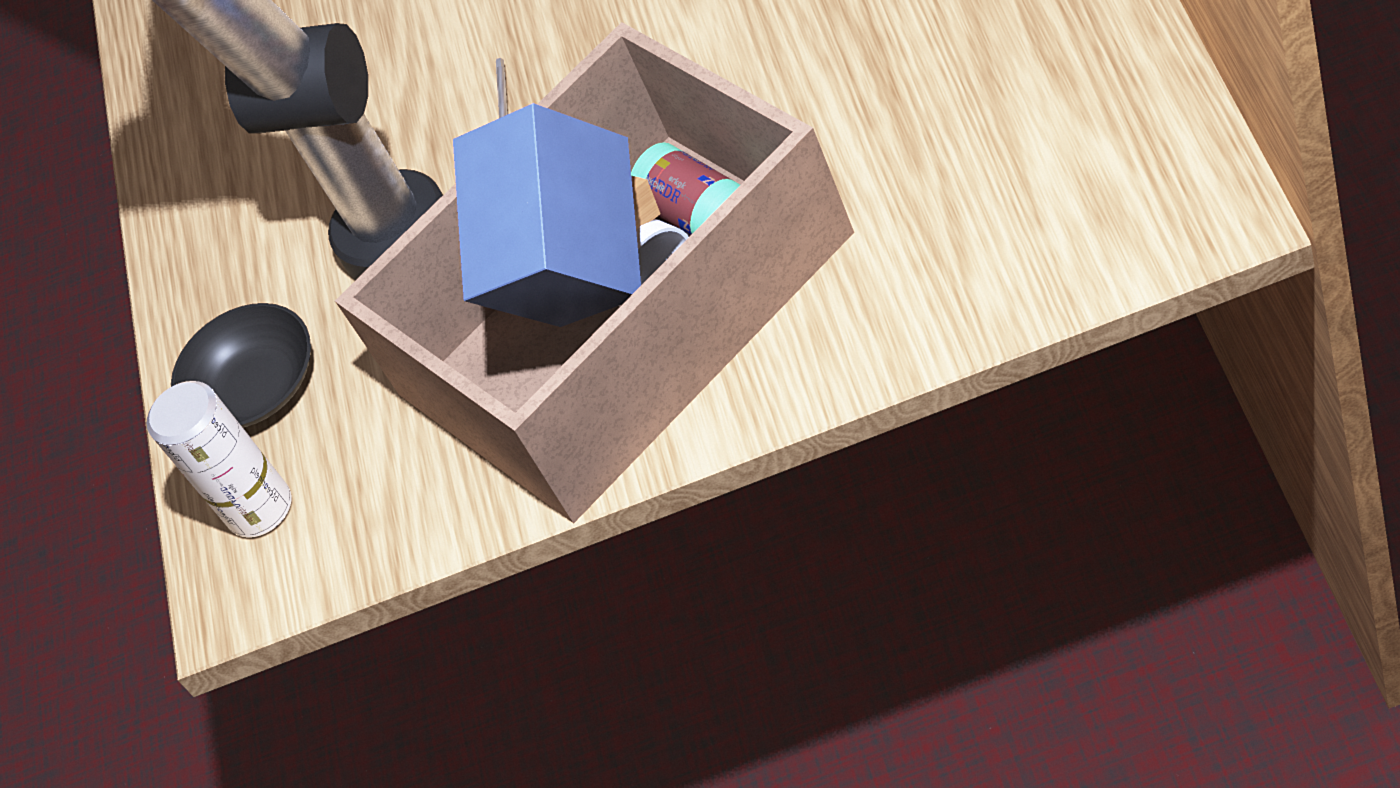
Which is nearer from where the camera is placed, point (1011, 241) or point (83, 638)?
point (1011, 241)

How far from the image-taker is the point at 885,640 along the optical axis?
2.413 m

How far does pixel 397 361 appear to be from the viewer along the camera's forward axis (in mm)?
1771

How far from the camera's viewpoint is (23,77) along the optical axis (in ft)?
10.740

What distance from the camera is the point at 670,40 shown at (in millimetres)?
1992

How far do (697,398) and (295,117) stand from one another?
1.149 ft

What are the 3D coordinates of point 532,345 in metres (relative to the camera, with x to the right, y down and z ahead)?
(-0.124, -0.036, 1.849)

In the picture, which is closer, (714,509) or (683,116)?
(683,116)

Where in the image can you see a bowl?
[248,359]

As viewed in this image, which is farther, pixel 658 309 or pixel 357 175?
pixel 357 175

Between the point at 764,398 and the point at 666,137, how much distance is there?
0.884 ft

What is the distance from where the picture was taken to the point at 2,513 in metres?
2.846

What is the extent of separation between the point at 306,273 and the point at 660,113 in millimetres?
310

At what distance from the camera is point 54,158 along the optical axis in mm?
3165

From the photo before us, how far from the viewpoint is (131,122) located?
212.6 cm

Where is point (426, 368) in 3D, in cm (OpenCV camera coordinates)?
(-18.8, -1.8, 171.4)

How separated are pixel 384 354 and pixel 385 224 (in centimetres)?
15.0

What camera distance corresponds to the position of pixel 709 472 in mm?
1741
